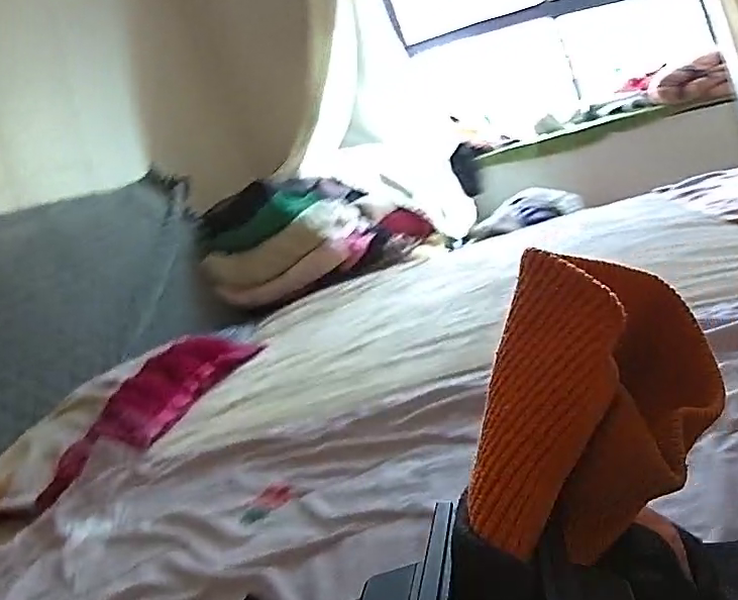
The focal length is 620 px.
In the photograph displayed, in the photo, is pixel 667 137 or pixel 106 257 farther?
pixel 667 137

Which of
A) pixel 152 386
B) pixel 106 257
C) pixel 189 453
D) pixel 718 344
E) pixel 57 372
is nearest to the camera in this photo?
pixel 718 344

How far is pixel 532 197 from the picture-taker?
2533 mm

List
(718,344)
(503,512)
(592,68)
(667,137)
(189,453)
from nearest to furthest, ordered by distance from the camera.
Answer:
(503,512)
(718,344)
(189,453)
(667,137)
(592,68)

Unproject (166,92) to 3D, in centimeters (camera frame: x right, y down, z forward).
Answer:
(-92.2, -91.5, 253.8)

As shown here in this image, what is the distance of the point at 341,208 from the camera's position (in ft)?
7.028

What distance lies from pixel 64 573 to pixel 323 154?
2.052m

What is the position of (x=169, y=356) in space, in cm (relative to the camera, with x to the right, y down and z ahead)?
(-42.0, 10.6, 124.5)

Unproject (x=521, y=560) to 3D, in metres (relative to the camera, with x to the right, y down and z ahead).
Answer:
(0.024, 0.042, 0.091)

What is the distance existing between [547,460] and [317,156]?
2420 millimetres

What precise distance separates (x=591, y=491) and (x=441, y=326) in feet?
2.986

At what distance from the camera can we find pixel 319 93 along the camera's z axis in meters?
2.518

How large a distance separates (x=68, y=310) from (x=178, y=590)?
1.154 m

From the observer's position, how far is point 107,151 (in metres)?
2.093

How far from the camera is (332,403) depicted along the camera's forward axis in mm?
824

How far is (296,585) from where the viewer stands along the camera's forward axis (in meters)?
0.435

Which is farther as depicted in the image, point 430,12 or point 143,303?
point 430,12

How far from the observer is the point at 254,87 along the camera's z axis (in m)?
2.896

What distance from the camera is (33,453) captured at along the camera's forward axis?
0.979 m

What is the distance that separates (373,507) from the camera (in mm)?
507

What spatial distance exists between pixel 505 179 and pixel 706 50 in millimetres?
1186

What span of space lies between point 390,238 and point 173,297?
29.97 inches

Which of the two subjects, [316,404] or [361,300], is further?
[361,300]
